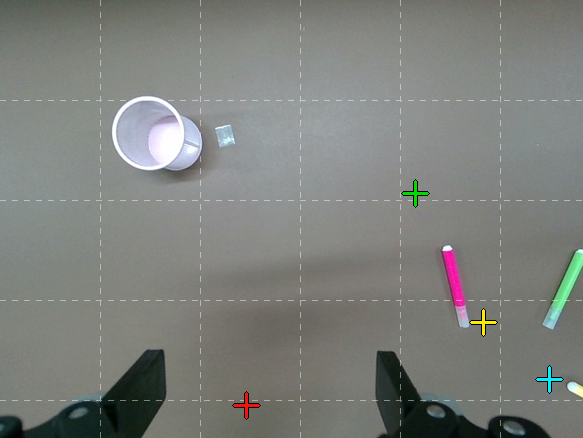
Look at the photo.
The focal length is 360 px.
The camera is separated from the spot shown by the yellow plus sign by 569 mm.
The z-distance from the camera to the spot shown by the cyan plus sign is 580 mm.
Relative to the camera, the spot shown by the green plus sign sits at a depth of 545 mm.
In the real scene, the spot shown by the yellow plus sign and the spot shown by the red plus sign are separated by 408 mm, point to point.
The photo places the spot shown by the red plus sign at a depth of 583 mm.
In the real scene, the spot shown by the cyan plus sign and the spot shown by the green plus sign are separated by 385 mm, point to point.
